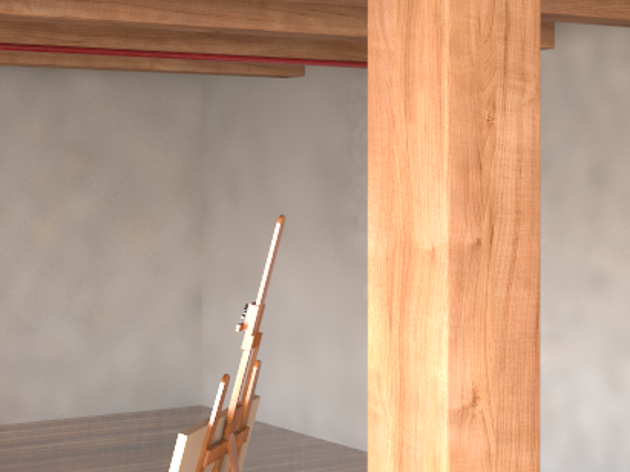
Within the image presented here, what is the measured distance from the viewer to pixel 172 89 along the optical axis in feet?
42.9

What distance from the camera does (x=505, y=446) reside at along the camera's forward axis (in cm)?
324

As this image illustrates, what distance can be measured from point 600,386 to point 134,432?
14.5 feet

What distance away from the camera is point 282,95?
12127mm

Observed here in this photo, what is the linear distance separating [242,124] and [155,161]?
3.18ft

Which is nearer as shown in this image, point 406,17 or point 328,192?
point 406,17

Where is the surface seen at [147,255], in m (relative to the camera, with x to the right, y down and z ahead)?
(-1.60, 0.19, 12.97)

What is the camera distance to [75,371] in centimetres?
1257

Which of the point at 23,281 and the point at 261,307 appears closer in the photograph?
the point at 261,307

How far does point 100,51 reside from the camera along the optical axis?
27.5 feet

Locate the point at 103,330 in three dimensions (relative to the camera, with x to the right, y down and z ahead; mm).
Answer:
(-1994, 891, 12720)

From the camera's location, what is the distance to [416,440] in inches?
127

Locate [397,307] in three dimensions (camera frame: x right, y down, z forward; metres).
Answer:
(0.19, 0.17, 3.26)

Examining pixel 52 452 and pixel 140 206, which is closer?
pixel 52 452

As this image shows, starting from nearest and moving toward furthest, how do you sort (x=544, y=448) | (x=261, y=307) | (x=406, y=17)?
1. (x=406, y=17)
2. (x=261, y=307)
3. (x=544, y=448)

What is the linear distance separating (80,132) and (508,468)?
31.9ft

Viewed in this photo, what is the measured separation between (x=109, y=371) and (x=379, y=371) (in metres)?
9.72

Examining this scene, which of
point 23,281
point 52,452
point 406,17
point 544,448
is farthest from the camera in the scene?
point 23,281

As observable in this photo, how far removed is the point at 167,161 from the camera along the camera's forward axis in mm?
13059

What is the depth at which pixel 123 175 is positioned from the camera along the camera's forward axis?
12781mm

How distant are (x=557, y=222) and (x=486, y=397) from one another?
21.1 feet

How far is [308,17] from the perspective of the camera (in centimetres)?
825

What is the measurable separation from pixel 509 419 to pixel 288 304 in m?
8.91
